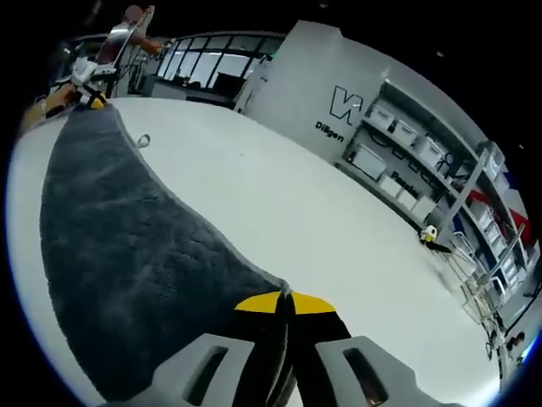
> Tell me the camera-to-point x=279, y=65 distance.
208.9cm
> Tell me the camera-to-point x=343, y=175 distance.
79.4cm
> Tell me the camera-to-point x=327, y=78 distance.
201.7cm
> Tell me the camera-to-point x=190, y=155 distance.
28.1cm
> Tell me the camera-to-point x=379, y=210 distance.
62.9cm
